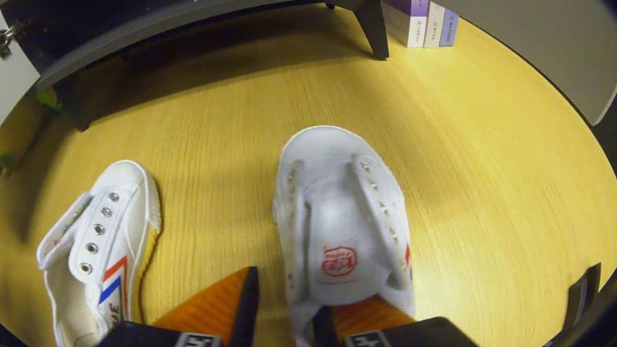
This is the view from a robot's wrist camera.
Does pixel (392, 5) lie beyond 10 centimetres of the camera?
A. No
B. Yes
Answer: B.
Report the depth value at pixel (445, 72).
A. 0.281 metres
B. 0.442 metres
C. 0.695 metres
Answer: A.
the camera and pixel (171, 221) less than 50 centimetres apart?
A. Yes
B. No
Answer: A.
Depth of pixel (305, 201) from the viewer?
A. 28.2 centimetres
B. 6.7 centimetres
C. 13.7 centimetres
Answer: C.
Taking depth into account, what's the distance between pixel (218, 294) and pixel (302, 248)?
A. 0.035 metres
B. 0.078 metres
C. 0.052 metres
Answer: C.
